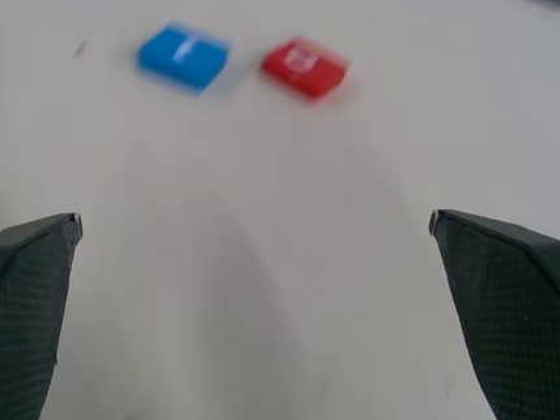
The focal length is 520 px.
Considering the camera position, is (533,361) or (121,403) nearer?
(533,361)

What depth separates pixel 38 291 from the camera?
3.09 inches

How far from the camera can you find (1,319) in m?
0.065

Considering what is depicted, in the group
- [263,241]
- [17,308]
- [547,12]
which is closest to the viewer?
[17,308]

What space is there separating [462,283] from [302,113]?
0.144m

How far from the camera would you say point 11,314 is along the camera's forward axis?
68 mm

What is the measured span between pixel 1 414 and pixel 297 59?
0.682 feet

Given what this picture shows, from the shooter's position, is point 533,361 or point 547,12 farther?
point 547,12

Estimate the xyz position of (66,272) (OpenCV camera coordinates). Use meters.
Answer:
(-0.041, 0.012, 0.096)

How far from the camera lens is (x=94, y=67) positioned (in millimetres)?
216

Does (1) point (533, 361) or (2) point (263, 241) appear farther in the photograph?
(2) point (263, 241)

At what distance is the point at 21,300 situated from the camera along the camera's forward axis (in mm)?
71

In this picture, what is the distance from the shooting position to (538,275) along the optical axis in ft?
0.245

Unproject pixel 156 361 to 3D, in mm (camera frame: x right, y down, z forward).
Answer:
(-32, 39, 131)

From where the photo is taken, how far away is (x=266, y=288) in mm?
156

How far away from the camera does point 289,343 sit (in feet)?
0.477

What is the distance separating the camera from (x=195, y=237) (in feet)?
0.532

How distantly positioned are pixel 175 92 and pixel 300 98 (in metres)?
0.057

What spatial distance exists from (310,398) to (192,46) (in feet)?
0.534

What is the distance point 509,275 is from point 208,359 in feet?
0.272

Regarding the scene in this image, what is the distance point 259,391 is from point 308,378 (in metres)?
0.014

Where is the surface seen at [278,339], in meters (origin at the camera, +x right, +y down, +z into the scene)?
(-0.001, 0.036, 0.145)

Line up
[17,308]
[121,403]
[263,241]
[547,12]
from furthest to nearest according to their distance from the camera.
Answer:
[547,12] > [263,241] > [121,403] > [17,308]
